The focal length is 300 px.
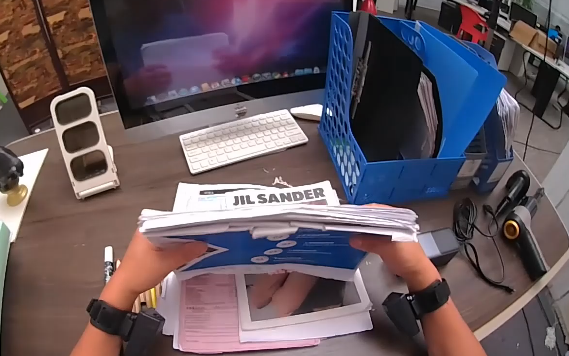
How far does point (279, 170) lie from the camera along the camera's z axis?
636 mm

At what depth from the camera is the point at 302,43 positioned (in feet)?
1.908

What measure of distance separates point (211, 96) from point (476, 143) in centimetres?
75.8

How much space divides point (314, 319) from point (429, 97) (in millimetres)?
390

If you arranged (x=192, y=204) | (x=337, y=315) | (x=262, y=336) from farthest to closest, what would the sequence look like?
(x=192, y=204) → (x=337, y=315) → (x=262, y=336)

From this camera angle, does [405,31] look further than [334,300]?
Yes

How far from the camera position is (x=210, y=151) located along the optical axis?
2.098 feet

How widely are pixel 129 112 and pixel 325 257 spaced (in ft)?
2.463

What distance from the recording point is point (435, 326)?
33.4 cm

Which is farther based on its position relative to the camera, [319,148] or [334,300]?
[319,148]

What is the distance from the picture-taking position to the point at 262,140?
2.215 feet

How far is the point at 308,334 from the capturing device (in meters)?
0.388

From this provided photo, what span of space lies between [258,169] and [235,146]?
0.258 feet

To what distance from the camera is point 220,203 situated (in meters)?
0.535

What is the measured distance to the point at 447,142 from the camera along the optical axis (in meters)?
0.515

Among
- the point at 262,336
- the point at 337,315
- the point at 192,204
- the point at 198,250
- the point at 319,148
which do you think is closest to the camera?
the point at 198,250

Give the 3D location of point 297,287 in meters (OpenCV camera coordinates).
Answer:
(0.023, 0.168, 0.439)

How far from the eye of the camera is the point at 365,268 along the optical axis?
18.79 inches

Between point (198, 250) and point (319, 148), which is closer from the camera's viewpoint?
point (198, 250)

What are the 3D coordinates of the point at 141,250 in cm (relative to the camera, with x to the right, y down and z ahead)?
(-16.3, 8.3, 30.9)

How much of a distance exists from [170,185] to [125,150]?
0.632ft

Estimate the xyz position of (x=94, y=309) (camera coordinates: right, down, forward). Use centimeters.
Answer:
(-22.1, 15.7, 27.7)

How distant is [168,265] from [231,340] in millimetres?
153
